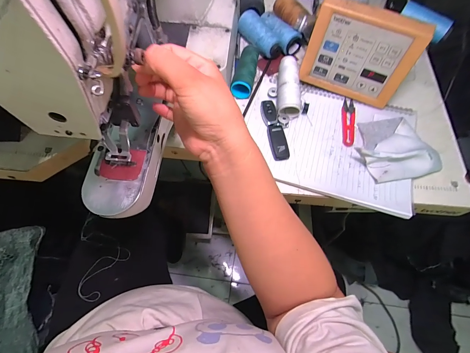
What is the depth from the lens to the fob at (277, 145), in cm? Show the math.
Edge pixels: (273, 124), (282, 160)
Actual size across the line of sight ≈ 6.5 cm
Size in the image = √((282 − 273)² + (160 − 124)²) = 37 px
Focal length ≈ 260 px
Depth = focal length × actual size ÷ size in the image = 260 × 6.5 ÷ 37 = 45.7 cm
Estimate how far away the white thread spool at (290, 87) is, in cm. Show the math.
Edge pixels: (289, 55), (289, 118)
Actual size across the line of sight ≈ 11.7 cm
Size in the image = 118 − 55 = 63 px
Depth = focal length × actual size ÷ size in the image = 260 × 11.7 ÷ 63 = 48.3 cm
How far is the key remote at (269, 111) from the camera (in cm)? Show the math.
Edge pixels: (266, 100), (271, 125)
Actual size across the line of sight ≈ 4.7 cm
Size in the image = √((271 − 266)² + (125 − 100)²) = 25 px
Depth = focal length × actual size ÷ size in the image = 260 × 4.7 ÷ 25 = 48.9 cm
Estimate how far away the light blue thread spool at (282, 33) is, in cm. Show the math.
Edge pixels: (267, 11), (294, 54)
Actual size across the line of sight ≈ 10.9 cm
Size in the image = √((294 − 267)² + (54 − 11)²) = 51 px
Depth = focal length × actual size ÷ size in the image = 260 × 10.9 ÷ 51 = 55.6 cm
